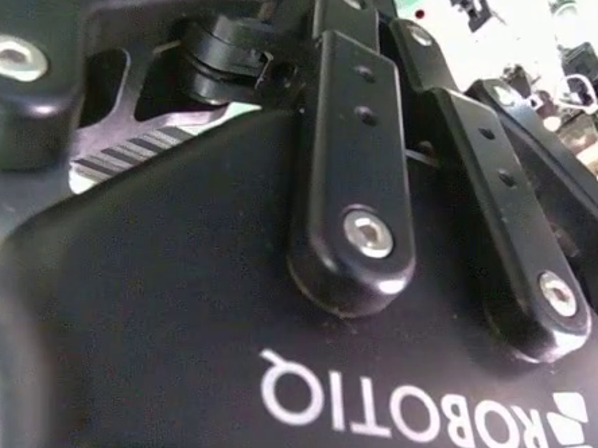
[request] Say the depth of the point at x=252, y=334.
A. 2.6 inches
B. 0.6 inches
C. 1.2 inches
[reply] A
[request] Estimate the distance that separates the point at x=154, y=265 and the point at x=252, y=334. (in inches)
[reply] 0.6 inches
[request] Is the point at x=461, y=3 more remote from the camera than the point at x=299, y=269?
A. Yes
B. No
[reply] A
[request] Depth of the point at x=482, y=140 from the viewer?
A. 18.6 inches
B. 4.2 inches
C. 6.9 inches
D. 11.3 inches
[reply] B
[request] distance the point at x=461, y=3 and the point at x=338, y=389
A. 4.1 inches
B. 33.7 inches
C. 16.7 inches
D. 8.3 inches
[reply] A
